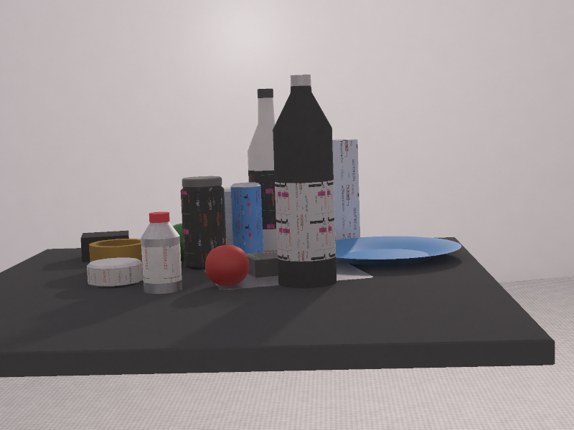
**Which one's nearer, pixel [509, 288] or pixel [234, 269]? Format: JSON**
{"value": "pixel [234, 269]"}

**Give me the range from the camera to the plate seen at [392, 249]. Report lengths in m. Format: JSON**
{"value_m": 1.65}

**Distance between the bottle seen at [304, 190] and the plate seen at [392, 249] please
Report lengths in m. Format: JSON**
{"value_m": 0.37}

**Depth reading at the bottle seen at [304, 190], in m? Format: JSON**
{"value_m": 1.33}

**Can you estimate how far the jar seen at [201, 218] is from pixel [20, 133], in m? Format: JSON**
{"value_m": 3.67}

